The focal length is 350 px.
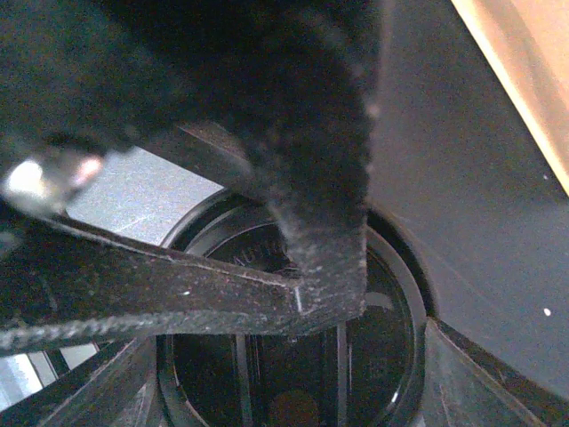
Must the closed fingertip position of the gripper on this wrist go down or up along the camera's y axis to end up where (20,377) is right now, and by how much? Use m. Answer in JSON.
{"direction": "down", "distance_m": 0.065}

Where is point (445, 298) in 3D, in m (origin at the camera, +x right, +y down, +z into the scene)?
(0.097, 0.049, 0.204)

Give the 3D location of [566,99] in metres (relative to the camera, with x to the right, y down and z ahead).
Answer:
(0.135, -0.055, 0.163)

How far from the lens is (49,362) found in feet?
0.679

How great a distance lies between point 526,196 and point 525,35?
0.296 feet

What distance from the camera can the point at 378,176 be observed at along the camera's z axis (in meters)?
0.210

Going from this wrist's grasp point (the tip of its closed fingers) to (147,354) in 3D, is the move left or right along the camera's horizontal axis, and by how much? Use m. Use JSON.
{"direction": "left", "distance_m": 0.031}

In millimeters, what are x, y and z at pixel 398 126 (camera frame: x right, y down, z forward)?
(72, -53, 211)

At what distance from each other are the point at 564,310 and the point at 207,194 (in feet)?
0.728

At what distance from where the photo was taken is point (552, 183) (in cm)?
20.6

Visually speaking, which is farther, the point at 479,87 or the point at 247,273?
the point at 479,87

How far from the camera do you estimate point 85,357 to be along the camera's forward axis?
0.208 meters

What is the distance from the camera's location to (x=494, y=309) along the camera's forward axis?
0.669 ft

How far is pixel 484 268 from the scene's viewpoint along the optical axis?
20.5cm

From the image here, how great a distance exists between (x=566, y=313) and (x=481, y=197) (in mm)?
84

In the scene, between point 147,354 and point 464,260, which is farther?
point 464,260

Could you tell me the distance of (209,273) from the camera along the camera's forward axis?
57 mm

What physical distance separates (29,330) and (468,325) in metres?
0.222

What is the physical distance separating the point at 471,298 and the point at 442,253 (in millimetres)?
32

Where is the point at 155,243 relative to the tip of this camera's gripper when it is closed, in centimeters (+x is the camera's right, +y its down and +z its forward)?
(-7.9, -1.6, 11.5)

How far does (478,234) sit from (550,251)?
1.71 inches

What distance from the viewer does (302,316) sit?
64mm

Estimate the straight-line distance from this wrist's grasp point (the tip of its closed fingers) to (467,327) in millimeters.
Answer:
156

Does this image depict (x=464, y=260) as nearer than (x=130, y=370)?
No

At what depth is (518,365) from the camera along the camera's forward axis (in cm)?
20.2
